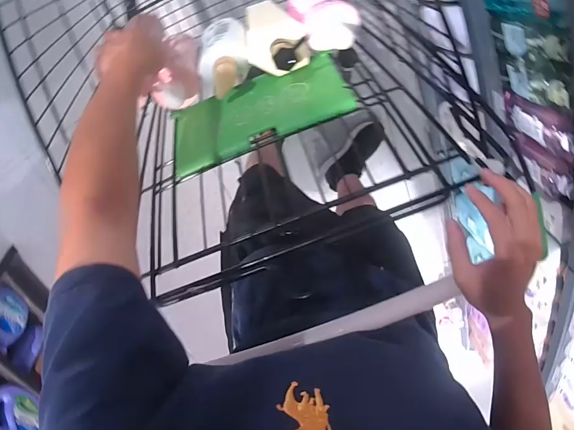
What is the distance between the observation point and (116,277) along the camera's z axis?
0.762 feet

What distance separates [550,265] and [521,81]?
49.9 centimetres

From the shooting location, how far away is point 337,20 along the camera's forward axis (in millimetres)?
514

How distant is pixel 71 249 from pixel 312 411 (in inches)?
7.89

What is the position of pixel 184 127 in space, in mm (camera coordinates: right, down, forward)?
(-158, -134, 566)

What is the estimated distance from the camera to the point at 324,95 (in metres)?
0.505

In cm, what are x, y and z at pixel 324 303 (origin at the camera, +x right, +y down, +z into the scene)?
(5.1, 12.1, 51.4)

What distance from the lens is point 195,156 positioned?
517 mm

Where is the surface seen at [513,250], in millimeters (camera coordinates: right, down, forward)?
(208, 31, 308)

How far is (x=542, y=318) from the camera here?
0.960 m

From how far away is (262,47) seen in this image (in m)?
0.525

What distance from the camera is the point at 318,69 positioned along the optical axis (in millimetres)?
540

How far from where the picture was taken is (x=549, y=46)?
520 millimetres

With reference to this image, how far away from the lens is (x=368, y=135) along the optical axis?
126.7 cm
